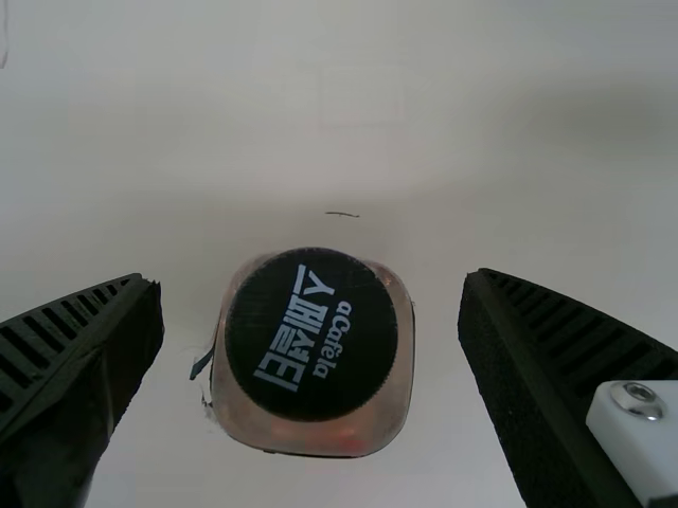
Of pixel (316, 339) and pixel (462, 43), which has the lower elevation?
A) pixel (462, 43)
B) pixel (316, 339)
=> A) pixel (462, 43)
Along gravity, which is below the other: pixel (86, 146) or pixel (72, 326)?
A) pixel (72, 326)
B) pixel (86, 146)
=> B) pixel (86, 146)
